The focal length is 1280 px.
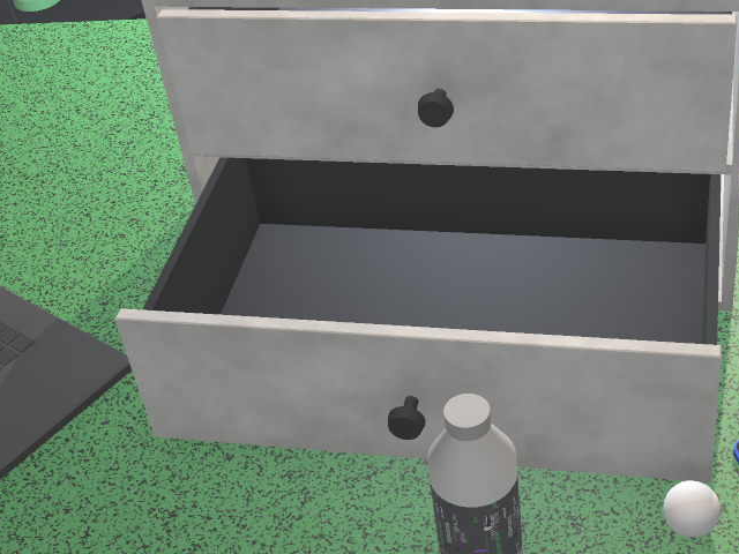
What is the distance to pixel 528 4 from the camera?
0.930 metres

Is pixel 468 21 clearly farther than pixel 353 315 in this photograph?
No

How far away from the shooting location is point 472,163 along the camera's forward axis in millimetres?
1022

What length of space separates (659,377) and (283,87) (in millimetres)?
373

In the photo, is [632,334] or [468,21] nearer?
[468,21]

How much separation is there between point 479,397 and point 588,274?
32.1 centimetres

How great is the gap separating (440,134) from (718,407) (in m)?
0.307

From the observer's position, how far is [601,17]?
36.09 inches

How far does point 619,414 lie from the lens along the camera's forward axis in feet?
2.966

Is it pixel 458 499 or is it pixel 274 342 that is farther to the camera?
pixel 274 342

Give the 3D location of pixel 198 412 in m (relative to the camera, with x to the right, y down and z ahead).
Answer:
(-0.134, 0.106, 1.003)

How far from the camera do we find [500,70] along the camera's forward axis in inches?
37.76

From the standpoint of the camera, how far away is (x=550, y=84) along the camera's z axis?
95.7 cm

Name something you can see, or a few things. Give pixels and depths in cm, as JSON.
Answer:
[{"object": "bottle", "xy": [475, 483], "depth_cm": 83.1}]

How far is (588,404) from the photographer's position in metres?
0.904

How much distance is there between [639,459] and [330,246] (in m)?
0.385

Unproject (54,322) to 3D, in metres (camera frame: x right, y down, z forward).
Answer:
(-0.281, 0.041, 1.157)

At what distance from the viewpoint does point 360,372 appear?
3.059ft
